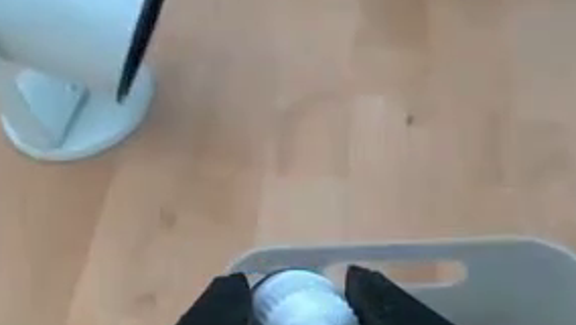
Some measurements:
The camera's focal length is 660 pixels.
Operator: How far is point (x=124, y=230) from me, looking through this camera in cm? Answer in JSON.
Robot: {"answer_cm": 37.1}
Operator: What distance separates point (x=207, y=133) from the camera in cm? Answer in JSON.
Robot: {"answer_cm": 41.2}
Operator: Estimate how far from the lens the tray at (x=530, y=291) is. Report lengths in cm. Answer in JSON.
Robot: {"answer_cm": 25.9}
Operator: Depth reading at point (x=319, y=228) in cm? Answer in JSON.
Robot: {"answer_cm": 36.1}
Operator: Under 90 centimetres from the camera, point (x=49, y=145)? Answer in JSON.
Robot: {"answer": true}
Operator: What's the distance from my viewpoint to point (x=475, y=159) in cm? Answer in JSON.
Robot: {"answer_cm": 38.0}
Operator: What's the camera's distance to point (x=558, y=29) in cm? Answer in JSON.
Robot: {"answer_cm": 43.9}
